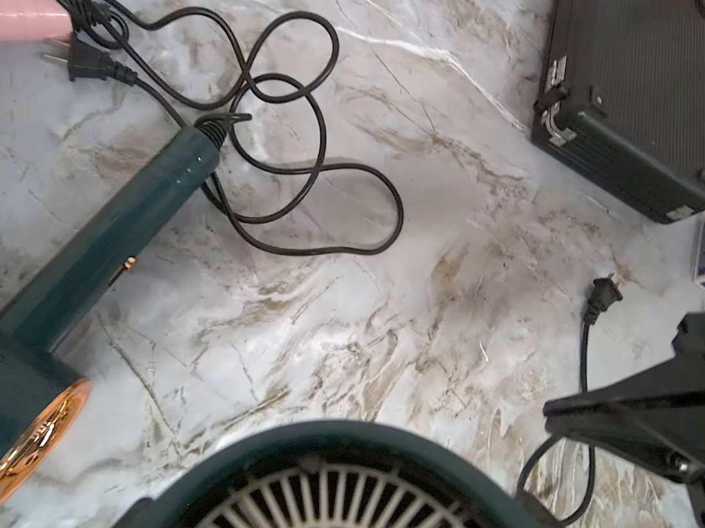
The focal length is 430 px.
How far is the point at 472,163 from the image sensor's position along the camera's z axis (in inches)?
17.22

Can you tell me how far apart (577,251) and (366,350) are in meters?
0.27

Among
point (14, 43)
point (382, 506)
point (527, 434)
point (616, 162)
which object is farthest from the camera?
point (616, 162)

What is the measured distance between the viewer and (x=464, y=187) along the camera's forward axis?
42.5cm

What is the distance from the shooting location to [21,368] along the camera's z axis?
20.4 cm

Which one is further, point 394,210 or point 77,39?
point 394,210

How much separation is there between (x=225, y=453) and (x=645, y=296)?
53.8cm

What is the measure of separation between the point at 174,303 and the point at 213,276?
0.03m

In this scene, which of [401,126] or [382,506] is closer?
[382,506]

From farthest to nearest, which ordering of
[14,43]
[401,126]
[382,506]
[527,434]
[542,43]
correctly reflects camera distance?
[542,43] > [401,126] > [527,434] > [14,43] > [382,506]

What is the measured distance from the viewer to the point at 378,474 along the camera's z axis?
2.90 inches

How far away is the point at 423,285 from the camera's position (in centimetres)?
37.7

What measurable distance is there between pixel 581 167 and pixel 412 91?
8.00 inches

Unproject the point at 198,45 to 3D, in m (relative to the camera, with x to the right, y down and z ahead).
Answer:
(-0.128, -0.169, 0.354)

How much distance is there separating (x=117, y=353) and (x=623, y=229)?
0.52m

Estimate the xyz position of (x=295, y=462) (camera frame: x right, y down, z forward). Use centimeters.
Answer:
(-1.0, 3.3, 7.5)

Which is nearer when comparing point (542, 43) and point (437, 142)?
point (437, 142)

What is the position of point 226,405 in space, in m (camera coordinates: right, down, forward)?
(-0.087, 0.092, 0.291)

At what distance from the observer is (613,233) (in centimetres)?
49.3

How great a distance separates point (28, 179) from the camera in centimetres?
27.9

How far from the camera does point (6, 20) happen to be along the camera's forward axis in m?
0.28

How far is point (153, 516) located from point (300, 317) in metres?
0.26

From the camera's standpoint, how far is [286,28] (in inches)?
15.48
